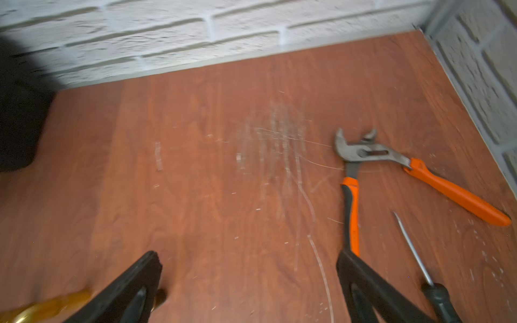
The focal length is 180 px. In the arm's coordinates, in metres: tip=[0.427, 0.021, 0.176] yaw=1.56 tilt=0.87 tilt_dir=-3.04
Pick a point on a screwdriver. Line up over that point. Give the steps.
Screwdriver: at (435, 291)
Where the gripper would land: (266, 249)
Offset right in the picture ≈ 0.180 m
Offset up in the picture ≈ -0.034 m
Picture right, in the arm's axes = (cos(yaw), sin(yaw)) = (cos(1.56), sin(1.56)) = (0.011, 1.000)
Picture up, in the arm's axes = (-sin(yaw), cos(yaw)) = (-1.000, 0.011)
Move = offset right · picture right + offset up · picture up = 0.180 · (0.011, 1.000) + (-0.034) · (-1.000, 0.011) = (0.036, 0.180) m
Target = tip + move = (0.427, 0.021) + (0.036, 0.180) = (0.463, 0.201) m
Length of the move = √(0.036² + 0.180²) = 0.184 m
Lined up before moving (within 0.02 m)? 0.184 ≥ 0.02, so no
